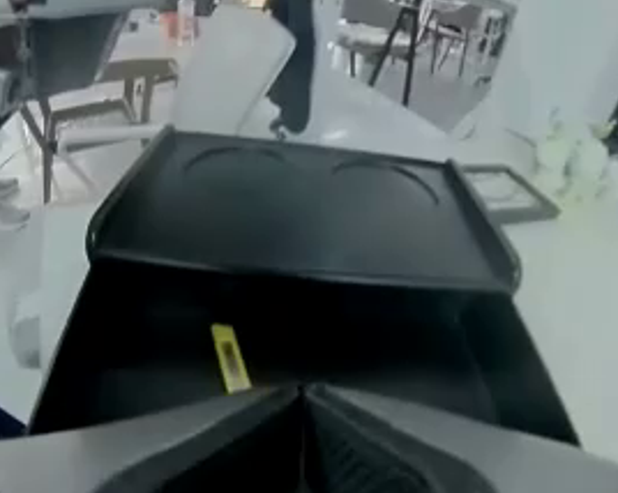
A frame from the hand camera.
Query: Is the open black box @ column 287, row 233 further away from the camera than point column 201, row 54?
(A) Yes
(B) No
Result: B
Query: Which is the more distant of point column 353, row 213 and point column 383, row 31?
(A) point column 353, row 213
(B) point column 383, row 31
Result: B
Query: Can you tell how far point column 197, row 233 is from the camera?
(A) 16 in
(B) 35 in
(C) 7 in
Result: C
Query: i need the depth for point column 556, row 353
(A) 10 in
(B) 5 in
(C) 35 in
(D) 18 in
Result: A
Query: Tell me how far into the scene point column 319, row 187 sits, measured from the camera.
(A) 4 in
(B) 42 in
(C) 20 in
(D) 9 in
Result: D
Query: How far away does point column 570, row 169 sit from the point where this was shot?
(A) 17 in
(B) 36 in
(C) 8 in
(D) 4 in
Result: A
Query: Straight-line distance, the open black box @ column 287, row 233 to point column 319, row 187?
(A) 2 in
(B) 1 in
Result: A
